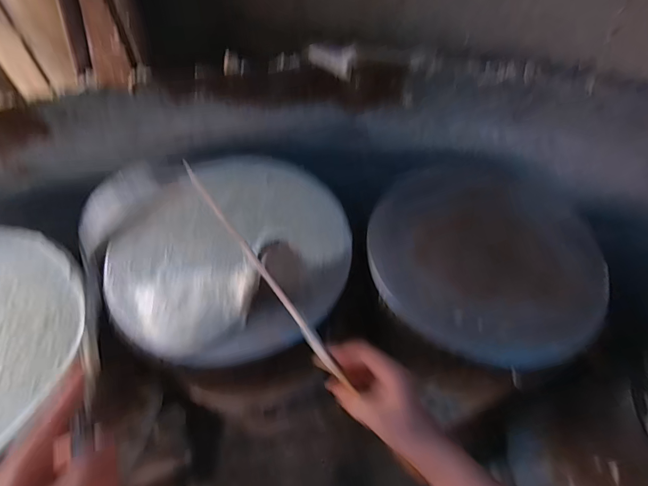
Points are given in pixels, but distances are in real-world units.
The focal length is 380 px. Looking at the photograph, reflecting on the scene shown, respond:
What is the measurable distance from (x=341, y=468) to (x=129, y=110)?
1.08 metres

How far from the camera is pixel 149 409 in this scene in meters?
0.81

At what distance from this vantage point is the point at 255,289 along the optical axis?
1.750 feet

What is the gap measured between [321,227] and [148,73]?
0.39 meters

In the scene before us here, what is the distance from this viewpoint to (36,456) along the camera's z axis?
239 millimetres

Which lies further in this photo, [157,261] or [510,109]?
[510,109]

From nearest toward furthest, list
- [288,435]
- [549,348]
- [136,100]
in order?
[549,348]
[136,100]
[288,435]

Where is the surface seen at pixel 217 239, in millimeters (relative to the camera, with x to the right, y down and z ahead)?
(-165, -6, 593)

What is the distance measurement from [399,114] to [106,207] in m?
0.66

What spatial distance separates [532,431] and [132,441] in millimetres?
796

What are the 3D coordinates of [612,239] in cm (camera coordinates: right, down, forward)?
(66.2, -0.9, 88.8)

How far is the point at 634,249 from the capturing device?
2.852ft

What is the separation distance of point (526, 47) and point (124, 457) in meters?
1.15

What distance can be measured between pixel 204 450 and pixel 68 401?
108.5cm

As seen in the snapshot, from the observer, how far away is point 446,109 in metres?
0.78

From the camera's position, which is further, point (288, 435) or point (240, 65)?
point (288, 435)

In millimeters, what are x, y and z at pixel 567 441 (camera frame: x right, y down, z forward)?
(437, 354, 696)

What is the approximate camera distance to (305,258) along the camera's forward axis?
59.6 cm

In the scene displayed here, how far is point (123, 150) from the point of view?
76.1cm

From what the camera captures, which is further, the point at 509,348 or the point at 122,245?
the point at 122,245

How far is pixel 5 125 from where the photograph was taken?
63.9 centimetres

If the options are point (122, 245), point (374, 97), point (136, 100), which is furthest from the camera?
point (374, 97)

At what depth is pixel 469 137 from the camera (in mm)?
821
